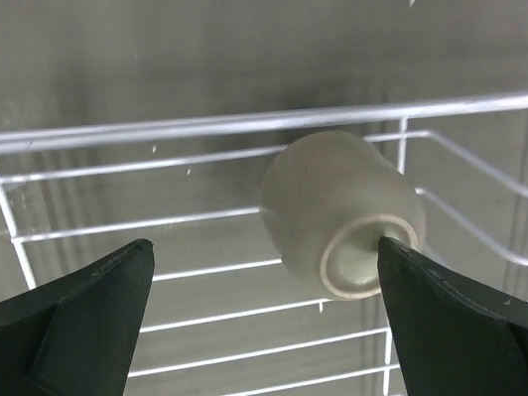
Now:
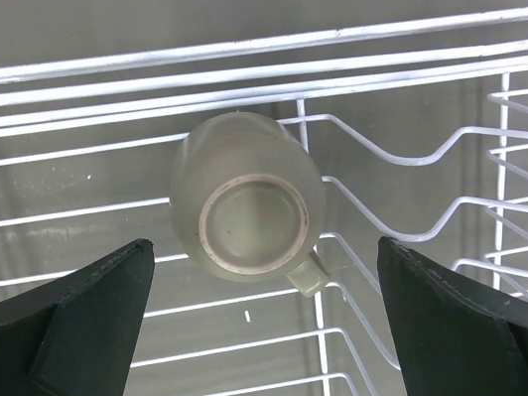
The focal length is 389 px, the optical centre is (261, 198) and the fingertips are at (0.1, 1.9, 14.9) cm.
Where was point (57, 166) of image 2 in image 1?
[151, 175]
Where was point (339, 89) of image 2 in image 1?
[444, 111]
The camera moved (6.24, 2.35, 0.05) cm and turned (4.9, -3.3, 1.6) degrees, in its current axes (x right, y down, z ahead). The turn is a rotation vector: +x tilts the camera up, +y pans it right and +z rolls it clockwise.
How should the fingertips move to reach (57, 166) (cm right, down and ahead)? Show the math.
In image 1: (151, 175)
Lens distortion: small
Corrected for the turn = (151, 175) rotated by (-4.9, 3.3, -1.6) degrees = (175, 211)
Disparity in x = 175 - 57 = 118 px
Pixels from centre = 175 - 261 = -86 px
Depth = (focal length × move right - pixels from centre × move ahead) / disparity = (389 × 6.24 - (-86) × 0.05) / 118 = (2427.36 - (-4.3)) / 118 = 2431.66 / 118 = 20.6 cm
Right of the camera = (x - centre x) × depth / focal length = (57 - 261) × 20.6 / 389 = -10.8 cm
Down from the camera = (y - centre y) × depth / focal length = (166 - 198) × 20.6 / 389 = -1.7 cm
Offset = (right, down, depth) - fingertips = (-10.8, -1.7, 20.6) - (0.1, 1.9, 14.9) = (-10.9, -3.6, 5.7) cm
Would the fingertips close on that exact spot? no
